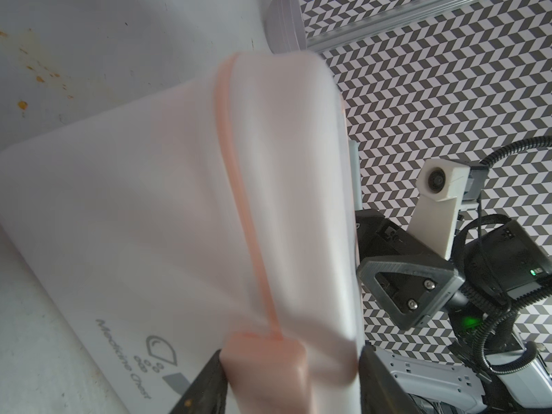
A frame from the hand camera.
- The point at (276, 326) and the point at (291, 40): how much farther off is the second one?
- 40.1 centimetres
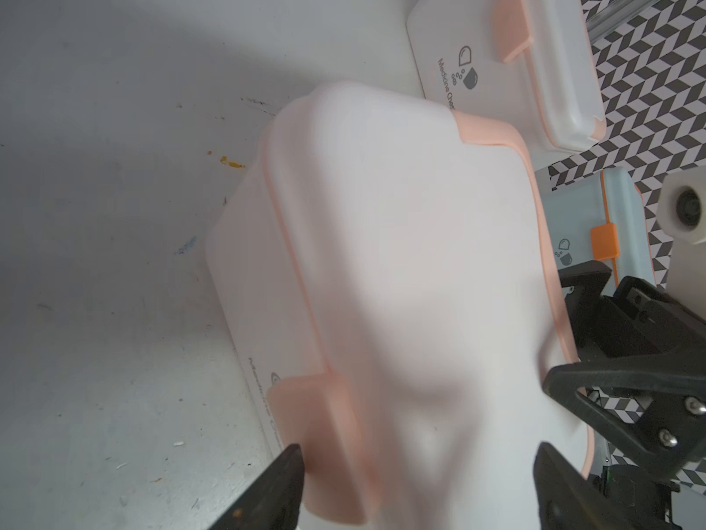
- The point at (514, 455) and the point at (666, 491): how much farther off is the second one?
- 15.6 centimetres
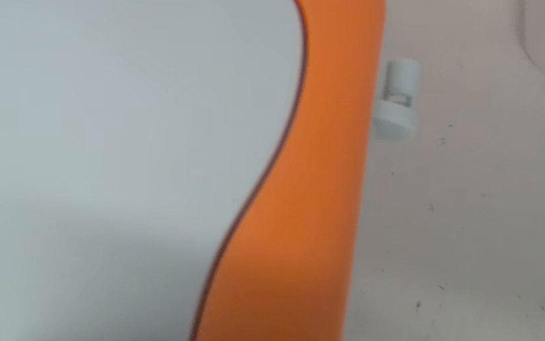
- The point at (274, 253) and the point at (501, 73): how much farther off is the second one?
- 18.1 centimetres
